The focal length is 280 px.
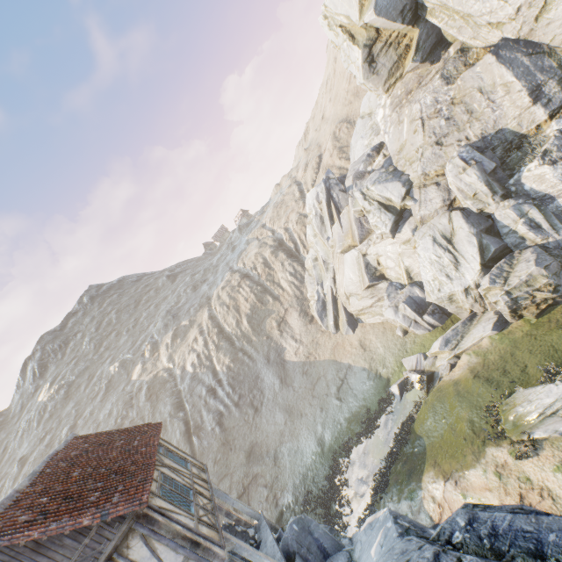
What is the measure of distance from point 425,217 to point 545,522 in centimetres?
1840

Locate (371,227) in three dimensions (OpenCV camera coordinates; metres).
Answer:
(8.21, -4.80, 25.38)

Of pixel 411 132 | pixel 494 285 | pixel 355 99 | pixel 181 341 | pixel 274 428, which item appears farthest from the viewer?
pixel 181 341

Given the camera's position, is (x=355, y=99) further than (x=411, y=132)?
Yes

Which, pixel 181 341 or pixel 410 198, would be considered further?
pixel 181 341

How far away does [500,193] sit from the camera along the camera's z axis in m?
16.4

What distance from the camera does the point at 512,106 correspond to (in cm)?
1579

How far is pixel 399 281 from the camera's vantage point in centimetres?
2323

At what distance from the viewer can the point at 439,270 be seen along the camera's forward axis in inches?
743

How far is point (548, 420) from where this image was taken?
10648 millimetres

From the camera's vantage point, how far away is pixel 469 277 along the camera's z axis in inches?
675

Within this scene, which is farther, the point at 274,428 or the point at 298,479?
the point at 274,428

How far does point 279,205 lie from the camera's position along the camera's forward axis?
183 ft

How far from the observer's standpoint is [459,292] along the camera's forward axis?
1764cm

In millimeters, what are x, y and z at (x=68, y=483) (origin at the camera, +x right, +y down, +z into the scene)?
(-6743, 6410, 8898)

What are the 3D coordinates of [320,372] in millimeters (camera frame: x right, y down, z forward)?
(3957, 9088, 27828)

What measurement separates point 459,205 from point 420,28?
1194 cm

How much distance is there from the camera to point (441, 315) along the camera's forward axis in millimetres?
20078

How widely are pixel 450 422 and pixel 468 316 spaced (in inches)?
272

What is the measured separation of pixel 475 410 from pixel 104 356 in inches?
3281

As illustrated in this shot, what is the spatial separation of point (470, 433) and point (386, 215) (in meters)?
15.9

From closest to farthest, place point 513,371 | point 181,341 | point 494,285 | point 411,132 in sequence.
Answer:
1. point 513,371
2. point 494,285
3. point 411,132
4. point 181,341

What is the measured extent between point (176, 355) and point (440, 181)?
46.4m
